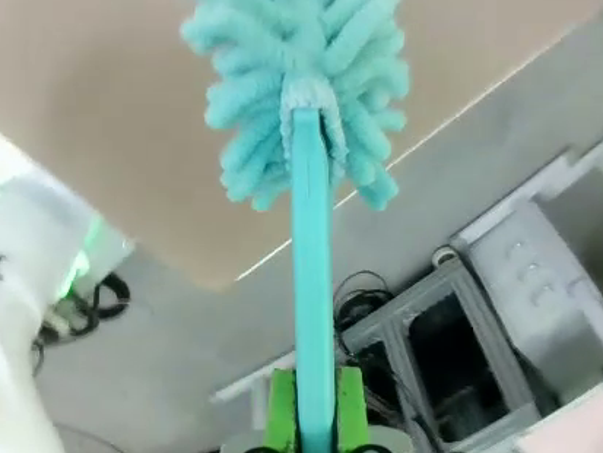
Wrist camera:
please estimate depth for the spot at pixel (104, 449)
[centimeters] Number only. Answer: 223.0
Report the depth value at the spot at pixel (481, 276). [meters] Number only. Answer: 1.549
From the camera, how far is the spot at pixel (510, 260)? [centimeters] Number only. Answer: 149.1
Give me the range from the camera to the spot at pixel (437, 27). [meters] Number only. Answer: 0.419
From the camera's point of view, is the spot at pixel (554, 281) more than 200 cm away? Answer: no
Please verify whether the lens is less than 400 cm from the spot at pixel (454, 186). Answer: yes
